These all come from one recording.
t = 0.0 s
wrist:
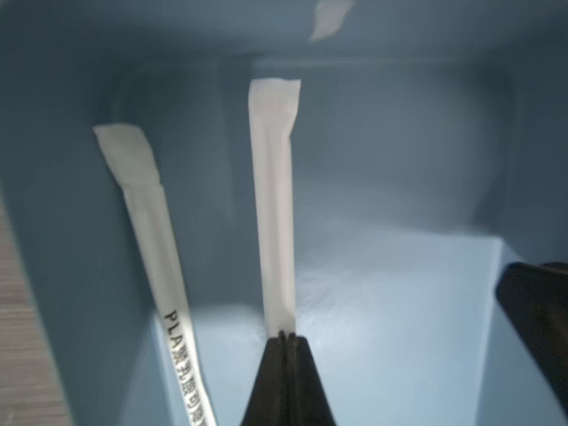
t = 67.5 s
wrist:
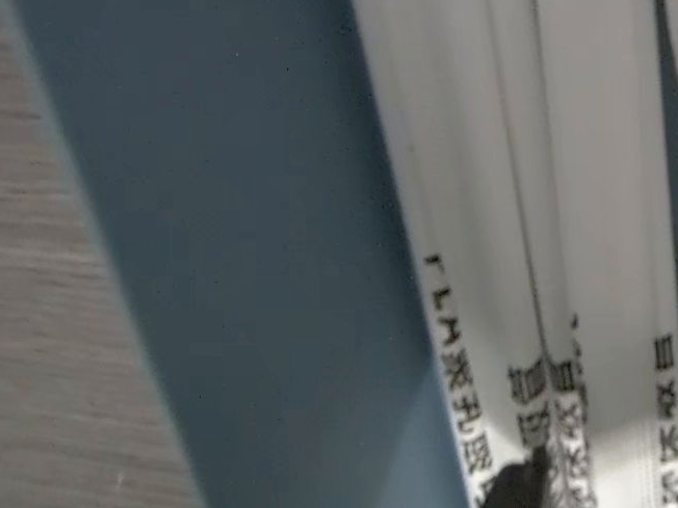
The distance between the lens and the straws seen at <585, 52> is 7.4 centimeters.
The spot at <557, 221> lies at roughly 8.5 centimeters from the camera.
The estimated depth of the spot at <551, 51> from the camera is 7.5 centimeters.
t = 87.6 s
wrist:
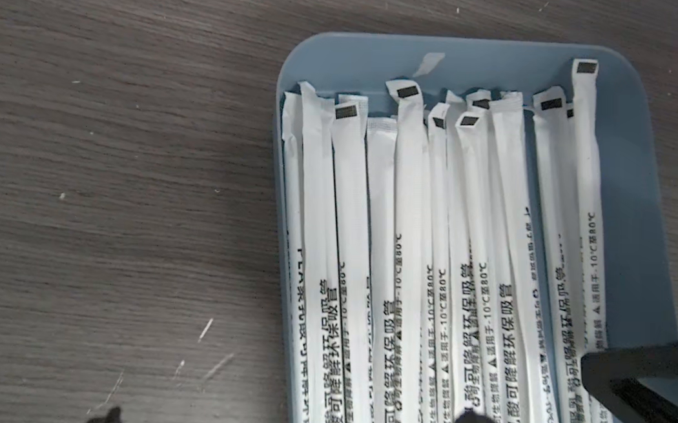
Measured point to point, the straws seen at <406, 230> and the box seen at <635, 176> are 12.1 centimeters apart.
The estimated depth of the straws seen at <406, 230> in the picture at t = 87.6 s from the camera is 21.4 centimeters.
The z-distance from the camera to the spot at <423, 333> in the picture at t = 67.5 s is 10.7 centimeters.
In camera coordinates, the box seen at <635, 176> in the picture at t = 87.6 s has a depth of 24.1 centimeters.
